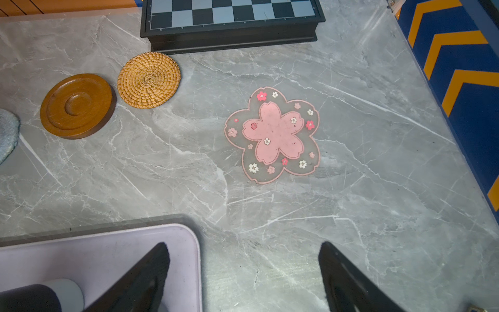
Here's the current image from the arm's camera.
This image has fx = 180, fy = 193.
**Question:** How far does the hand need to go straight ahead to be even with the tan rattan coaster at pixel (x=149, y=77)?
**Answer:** I'd say 0.266 metres.

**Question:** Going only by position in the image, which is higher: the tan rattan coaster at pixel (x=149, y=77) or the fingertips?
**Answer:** In the image, the tan rattan coaster at pixel (x=149, y=77) appears higher than the fingertips.

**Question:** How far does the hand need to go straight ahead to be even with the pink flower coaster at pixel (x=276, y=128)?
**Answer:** I'd say 0.204 metres.

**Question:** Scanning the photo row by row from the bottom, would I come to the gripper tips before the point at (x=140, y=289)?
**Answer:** No.

